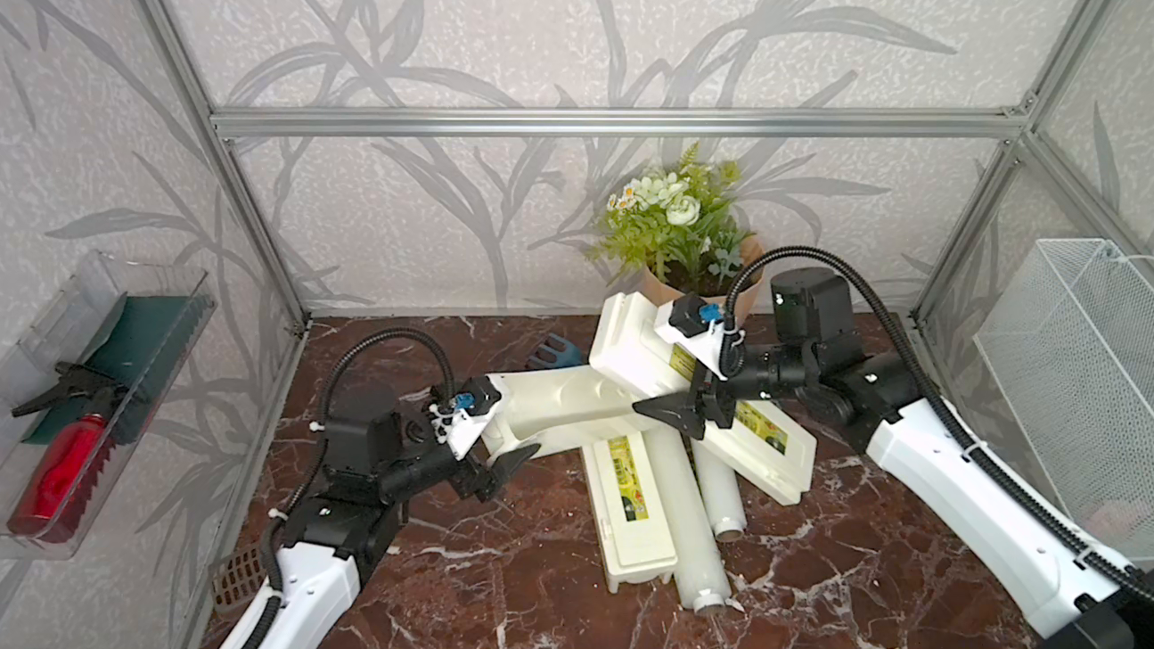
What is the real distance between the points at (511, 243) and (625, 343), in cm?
56.5
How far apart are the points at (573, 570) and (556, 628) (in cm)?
8.2
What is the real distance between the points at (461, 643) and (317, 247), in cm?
71.3
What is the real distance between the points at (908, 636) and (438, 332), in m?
0.88
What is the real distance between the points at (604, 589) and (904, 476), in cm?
47.7
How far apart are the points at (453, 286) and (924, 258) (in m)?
0.86
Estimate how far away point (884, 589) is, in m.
0.90
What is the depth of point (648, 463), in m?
0.93
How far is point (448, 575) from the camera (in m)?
0.91
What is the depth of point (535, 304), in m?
1.27
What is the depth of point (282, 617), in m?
0.49
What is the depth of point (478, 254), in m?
1.17
